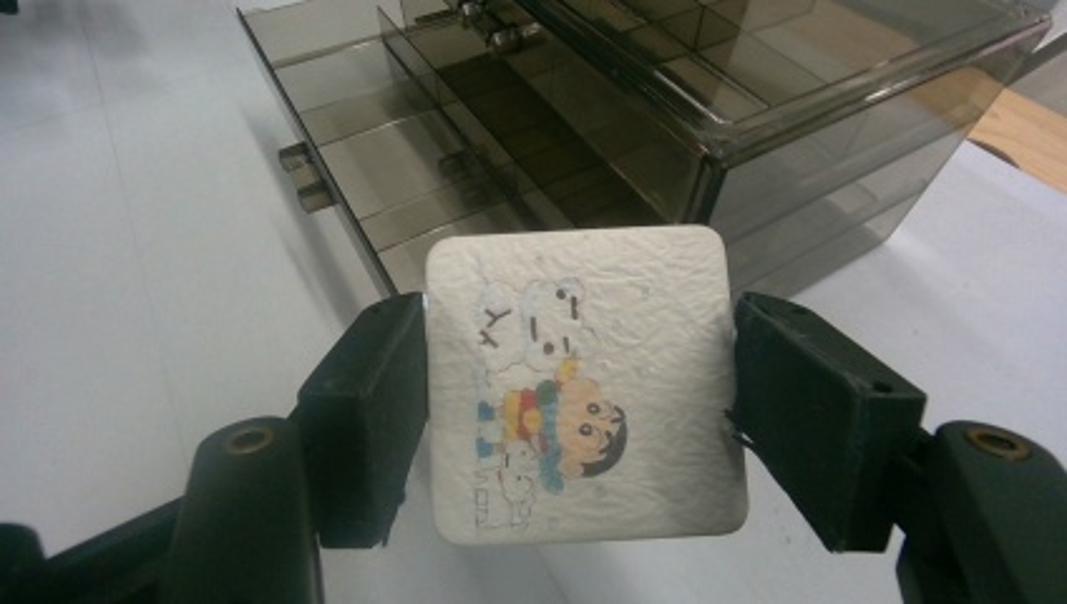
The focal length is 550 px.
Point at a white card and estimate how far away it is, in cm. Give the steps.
Pixel: (580, 318)
Edge pixels: (577, 233), (592, 540)
Size in the image = √((592 − 577)² + (540 − 233)²) = 307 px
Real size ≈ 5.1 cm
Depth = focal length × real size ÷ size in the image = 550 × 5.1 ÷ 307 = 9.1 cm
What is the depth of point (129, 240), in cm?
25.9
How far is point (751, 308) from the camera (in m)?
0.09
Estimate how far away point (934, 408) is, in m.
0.20
